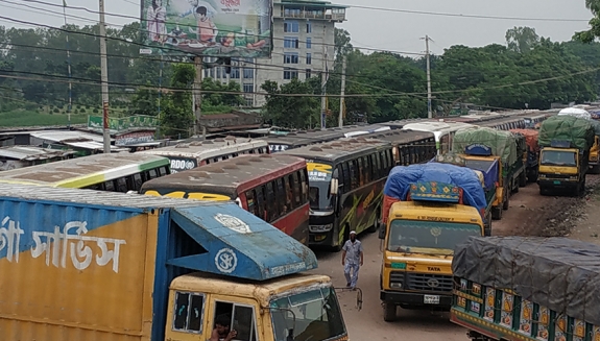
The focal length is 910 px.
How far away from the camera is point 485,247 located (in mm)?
12428

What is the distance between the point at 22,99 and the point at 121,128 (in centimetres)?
3569

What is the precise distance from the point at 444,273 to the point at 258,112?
54.0m

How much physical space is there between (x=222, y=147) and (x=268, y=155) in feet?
12.8

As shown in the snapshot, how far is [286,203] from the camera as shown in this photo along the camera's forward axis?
2087 cm

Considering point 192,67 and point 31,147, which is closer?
point 31,147

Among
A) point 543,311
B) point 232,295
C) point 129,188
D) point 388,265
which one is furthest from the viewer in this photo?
point 129,188

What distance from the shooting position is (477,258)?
1254 centimetres

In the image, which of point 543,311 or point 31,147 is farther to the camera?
point 31,147

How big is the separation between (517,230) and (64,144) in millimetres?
18556

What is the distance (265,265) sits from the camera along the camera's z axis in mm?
9572

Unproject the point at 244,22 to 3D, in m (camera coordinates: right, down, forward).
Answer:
(-3.09, -8.30, 51.34)

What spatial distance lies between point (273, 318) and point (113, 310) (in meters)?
1.87

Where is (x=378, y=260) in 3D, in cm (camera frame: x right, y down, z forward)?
(206, 237, 2398)

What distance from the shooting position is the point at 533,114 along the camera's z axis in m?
67.6

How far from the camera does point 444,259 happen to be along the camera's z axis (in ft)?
53.2

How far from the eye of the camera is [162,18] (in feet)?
162

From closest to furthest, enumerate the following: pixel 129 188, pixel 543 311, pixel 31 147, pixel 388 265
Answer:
pixel 543 311, pixel 388 265, pixel 129 188, pixel 31 147

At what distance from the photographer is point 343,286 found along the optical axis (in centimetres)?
2001

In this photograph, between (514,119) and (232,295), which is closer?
(232,295)

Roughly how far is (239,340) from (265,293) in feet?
1.80

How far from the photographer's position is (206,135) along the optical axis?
4425 cm

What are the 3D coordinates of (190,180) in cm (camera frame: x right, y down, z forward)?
(-207, 20, 1731)
